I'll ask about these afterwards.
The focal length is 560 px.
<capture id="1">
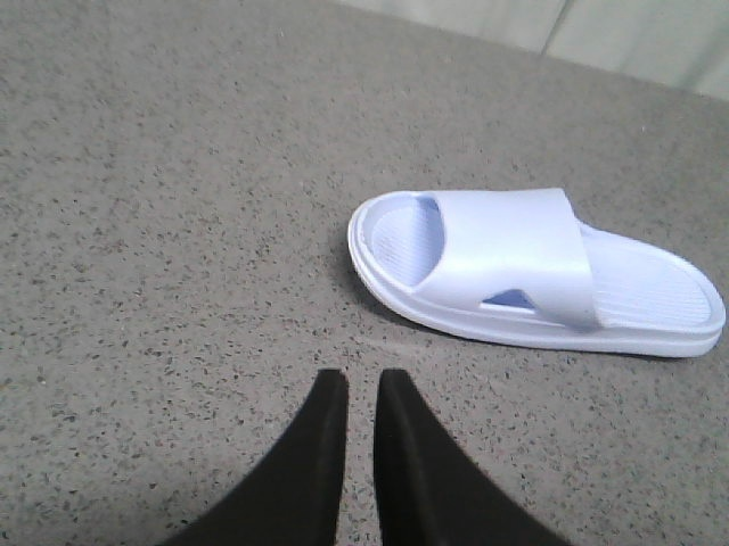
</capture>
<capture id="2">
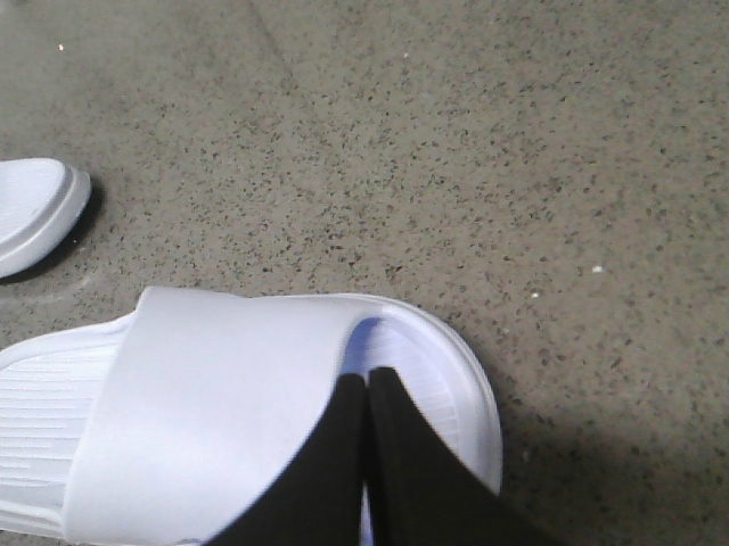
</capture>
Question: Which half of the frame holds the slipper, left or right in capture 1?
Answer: Right

